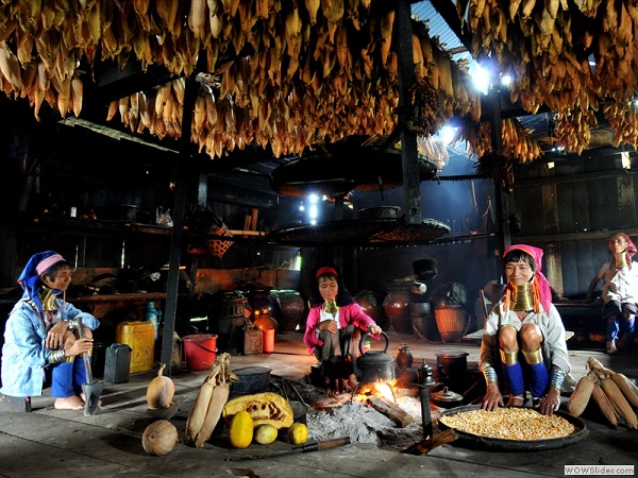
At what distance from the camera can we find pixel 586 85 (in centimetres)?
427

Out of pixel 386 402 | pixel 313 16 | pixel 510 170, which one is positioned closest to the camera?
pixel 313 16

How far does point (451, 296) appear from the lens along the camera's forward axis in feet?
28.0

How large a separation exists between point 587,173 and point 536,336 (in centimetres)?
673

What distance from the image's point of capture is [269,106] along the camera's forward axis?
4902 millimetres

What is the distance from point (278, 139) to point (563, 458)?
16.0ft

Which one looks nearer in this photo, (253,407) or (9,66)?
(253,407)

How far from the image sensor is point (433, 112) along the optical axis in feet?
10.2

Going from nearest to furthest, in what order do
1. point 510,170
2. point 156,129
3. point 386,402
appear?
1. point 386,402
2. point 510,170
3. point 156,129

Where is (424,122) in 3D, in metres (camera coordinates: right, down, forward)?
(0.85, -0.93, 3.05)

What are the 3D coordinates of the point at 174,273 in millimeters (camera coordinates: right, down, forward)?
(-1474, 354, 3900)

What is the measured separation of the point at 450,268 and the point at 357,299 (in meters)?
2.65

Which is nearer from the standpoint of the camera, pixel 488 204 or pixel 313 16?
pixel 313 16

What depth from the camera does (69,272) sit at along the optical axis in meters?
3.78

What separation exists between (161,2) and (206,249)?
4316 millimetres

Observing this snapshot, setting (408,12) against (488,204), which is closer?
(408,12)

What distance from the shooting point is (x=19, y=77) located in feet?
12.3

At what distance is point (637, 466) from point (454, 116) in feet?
14.7

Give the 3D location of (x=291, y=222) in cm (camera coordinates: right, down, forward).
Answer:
(-84, -51, 1181)

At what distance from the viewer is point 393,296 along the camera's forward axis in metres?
9.49

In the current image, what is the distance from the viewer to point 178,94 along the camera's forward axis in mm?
5055

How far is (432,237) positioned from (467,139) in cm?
290

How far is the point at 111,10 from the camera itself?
2.98 meters
